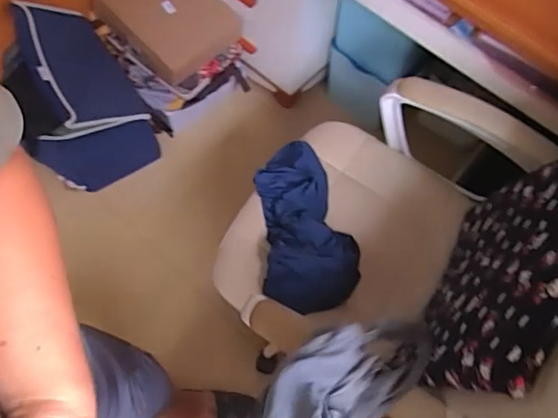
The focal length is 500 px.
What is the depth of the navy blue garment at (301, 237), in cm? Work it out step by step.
Edge pixels: (300, 139), (313, 314)
Actual size ≈ 35.3 cm
Size in pixels = sqrt((313 - 300)^2 + (314 - 139)^2) = 175 px
Distance = focal length * actual size / size in pixels = 500 * 35.3 / 175 = 100.9 cm
